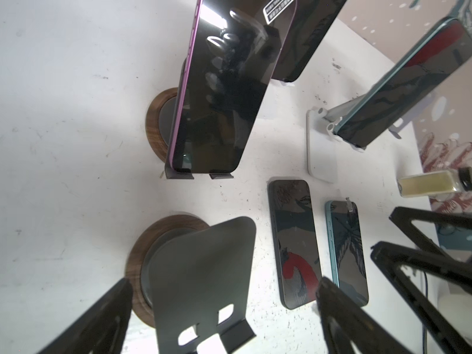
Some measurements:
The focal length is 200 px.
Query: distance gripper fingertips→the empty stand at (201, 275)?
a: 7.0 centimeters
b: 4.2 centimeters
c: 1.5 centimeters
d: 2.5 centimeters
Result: d
